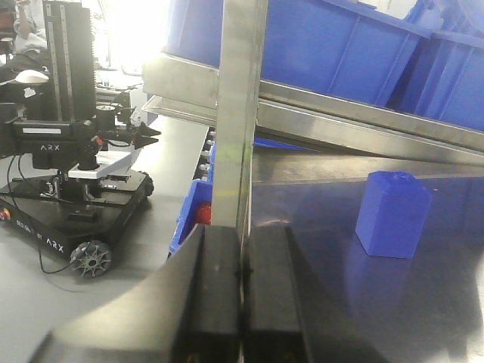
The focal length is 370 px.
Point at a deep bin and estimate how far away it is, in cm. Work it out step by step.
Position in the image: (444, 88)
Endpoints: (440, 119), (461, 34)
Size in the image = √((461 - 440)² + (119 - 34)²) = 88 px
Physical size ≈ 14.2 cm
Depth = focal length × physical size / size in the image = 370 × 14.2 / 88 = 59.7 cm
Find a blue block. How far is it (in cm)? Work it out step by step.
Position in the image: (395, 204)
Endpoints: (383, 256), (403, 172)
Size in the image = √((403 - 383)² + (256 - 172)²) = 86 px
Physical size ≈ 8.1 cm
Depth = focal length × physical size / size in the image = 370 × 8.1 / 86 = 34.8 cm
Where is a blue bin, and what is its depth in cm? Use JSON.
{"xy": [340, 48], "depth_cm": 66.0}
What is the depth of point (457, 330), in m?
0.273
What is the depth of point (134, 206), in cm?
156.7
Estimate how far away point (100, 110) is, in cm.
113.4
